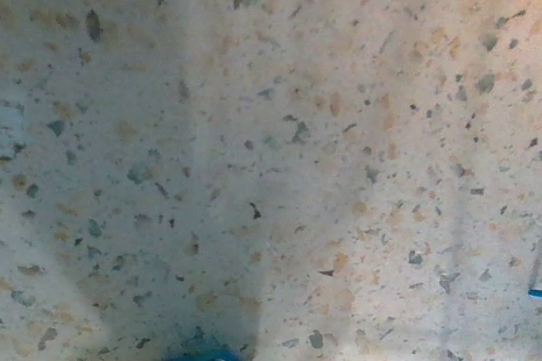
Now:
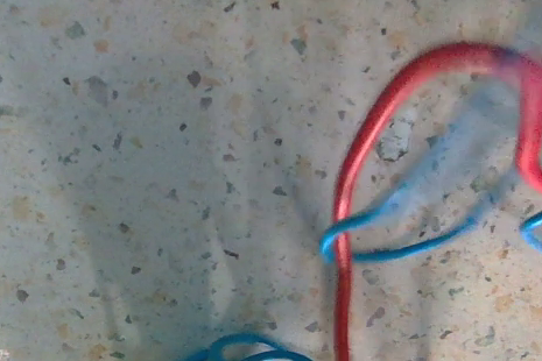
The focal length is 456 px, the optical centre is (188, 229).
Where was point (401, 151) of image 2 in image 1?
[16, 146]
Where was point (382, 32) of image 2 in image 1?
out of view
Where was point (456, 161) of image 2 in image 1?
[99, 149]
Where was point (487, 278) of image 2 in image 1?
[180, 278]
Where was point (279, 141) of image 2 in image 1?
out of view
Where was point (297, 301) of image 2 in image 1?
out of view
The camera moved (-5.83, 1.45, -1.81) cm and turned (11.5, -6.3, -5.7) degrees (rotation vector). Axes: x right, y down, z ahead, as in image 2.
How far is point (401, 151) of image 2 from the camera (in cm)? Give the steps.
Match in image 1: (16, 146)
Lens distortion: small
Corrected for the turn = (16, 146) rotated by (-11.5, 6.3, 5.7) degrees = (78, 226)
Disparity in x = 78 - 401 = -323 px
Pixels from centre = 78 - 188 = -110 px
Depth = (focal length · move right - pixels from centre · move ahead) / disparity = (456 · (-5.83) - (-110) · (-1.81)) / (-323) = (-2658.48 - 199.1) / (-323) = -2857.58 / (-323) = 8.8 cm
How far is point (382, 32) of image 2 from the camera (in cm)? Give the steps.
Match in image 1: out of view, so can't triangulate
Depth ≈ 8.2 cm
